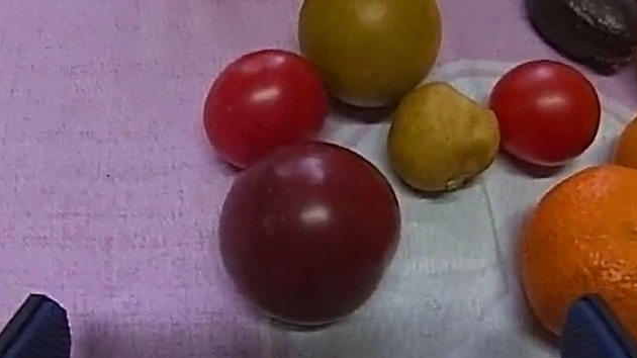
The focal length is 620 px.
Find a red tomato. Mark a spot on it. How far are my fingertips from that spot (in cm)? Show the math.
Where the fingertips would meet: pixel (312, 293), depth: about 13.1 cm
Red tomato: pixel (269, 98), depth: about 14.2 cm
Forward = object depth - fingertip depth = 14.2 - 13.1 = 1.1 cm
Right of the fingertips: about -1.0 cm
Down from the fingertips: about -4.2 cm
Total distance = sqrt(forward^2 + right^2 + down^2) = sqrt(1.1^2 + (-1.0)^2 + (-4.2)^2) = 4.5 cm
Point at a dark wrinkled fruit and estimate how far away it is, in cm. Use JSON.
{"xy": [583, 6], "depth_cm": 17.8}
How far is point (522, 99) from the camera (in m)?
0.153
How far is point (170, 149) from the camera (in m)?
0.157
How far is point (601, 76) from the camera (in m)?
0.189
